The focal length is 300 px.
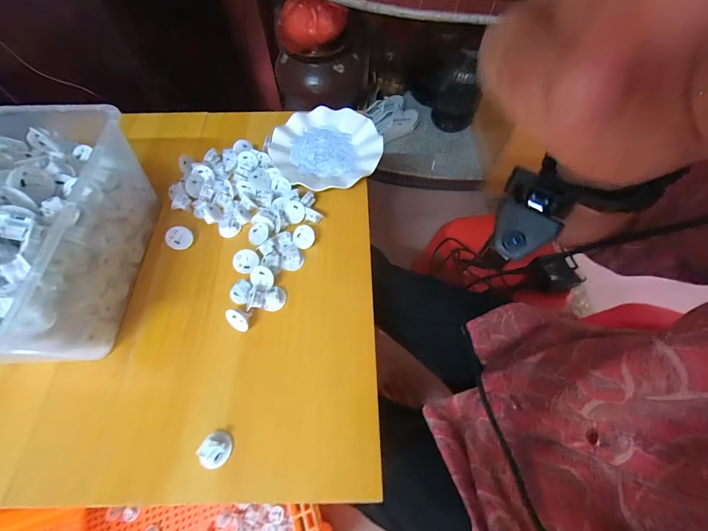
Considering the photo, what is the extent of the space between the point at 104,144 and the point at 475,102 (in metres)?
1.073

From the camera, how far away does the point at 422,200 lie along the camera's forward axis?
1093 millimetres

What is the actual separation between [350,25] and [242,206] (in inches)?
39.98

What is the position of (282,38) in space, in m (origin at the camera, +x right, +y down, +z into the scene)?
(-0.227, -0.722, 0.949)

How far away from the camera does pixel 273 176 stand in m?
0.472

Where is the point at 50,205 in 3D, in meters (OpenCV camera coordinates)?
(-0.294, -0.058, 0.289)

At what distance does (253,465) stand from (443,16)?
0.900 meters

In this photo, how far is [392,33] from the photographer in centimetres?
107.7

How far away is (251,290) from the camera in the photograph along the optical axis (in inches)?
15.28

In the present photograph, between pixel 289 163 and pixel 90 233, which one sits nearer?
pixel 90 233

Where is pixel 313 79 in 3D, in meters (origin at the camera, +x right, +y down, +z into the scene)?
(-0.133, -0.618, 0.993)

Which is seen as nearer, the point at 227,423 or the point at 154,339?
the point at 227,423

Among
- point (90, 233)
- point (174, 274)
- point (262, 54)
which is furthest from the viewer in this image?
point (262, 54)

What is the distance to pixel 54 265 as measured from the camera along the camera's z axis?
0.943ft

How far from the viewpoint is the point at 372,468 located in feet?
1.009

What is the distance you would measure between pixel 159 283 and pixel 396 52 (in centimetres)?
120.0

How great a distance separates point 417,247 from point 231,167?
27.22 inches

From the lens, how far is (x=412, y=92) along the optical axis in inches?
50.09

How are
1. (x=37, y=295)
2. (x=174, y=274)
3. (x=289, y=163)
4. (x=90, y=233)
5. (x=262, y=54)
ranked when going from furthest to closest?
(x=262, y=54) > (x=289, y=163) > (x=174, y=274) > (x=90, y=233) > (x=37, y=295)

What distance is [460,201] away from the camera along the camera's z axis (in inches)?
42.60

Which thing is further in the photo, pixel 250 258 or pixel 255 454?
pixel 250 258

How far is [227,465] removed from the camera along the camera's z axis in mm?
306

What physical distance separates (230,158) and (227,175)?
0.099 ft
